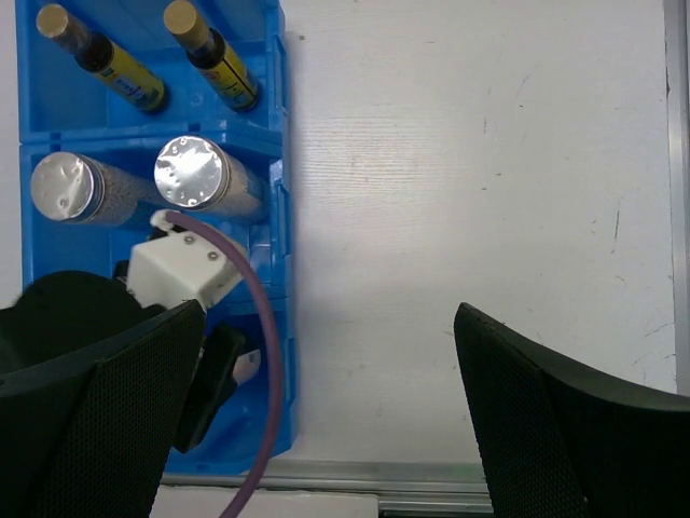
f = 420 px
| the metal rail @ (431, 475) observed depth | 46.3 centimeters |
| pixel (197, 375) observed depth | 29.4 centimeters |
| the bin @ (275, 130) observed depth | 42.4 centimeters |
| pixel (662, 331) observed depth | 43.9 centimeters |
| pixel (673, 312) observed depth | 43.9 centimeters |
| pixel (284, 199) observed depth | 43.3 centimeters |
